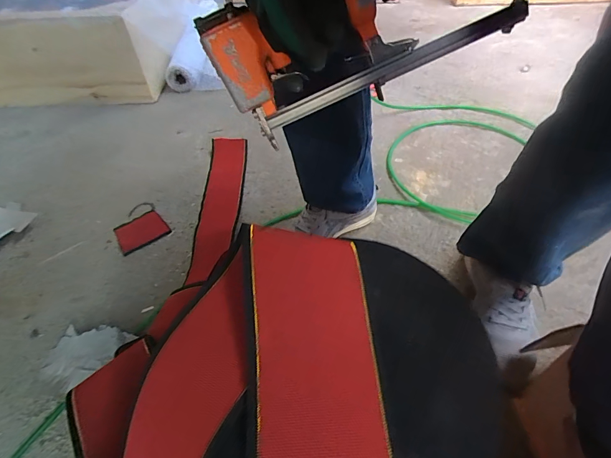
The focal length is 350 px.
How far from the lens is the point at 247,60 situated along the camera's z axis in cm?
33.1

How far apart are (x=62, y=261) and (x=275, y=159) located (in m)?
0.52

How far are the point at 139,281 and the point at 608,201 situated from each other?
2.352ft

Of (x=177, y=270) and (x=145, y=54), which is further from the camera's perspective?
(x=145, y=54)

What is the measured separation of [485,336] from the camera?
0.27 m

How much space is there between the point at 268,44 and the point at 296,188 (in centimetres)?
51.7

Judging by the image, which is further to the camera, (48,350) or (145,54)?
(145,54)

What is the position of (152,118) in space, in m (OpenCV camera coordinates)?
(-0.538, -0.392, 1.250)

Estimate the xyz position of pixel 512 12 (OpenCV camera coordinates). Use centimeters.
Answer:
(22.0, -23.0, 36.4)

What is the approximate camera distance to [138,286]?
67.0cm

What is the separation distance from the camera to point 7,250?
0.79 m

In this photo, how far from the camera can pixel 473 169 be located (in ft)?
2.81

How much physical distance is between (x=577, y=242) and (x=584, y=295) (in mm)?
286

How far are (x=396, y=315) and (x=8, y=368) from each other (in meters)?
0.67

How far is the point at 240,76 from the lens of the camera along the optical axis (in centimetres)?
33.5

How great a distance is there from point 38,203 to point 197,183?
0.38 meters

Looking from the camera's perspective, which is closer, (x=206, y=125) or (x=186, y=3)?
(x=206, y=125)

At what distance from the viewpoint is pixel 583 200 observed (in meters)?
0.34

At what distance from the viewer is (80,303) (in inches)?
26.33

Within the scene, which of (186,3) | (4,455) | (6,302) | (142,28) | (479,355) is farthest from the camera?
(186,3)

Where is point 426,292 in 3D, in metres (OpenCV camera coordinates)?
(0.107, 0.056, 0.306)

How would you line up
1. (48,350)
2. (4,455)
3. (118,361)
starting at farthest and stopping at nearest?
(48,350)
(4,455)
(118,361)

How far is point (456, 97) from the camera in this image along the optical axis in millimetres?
1117
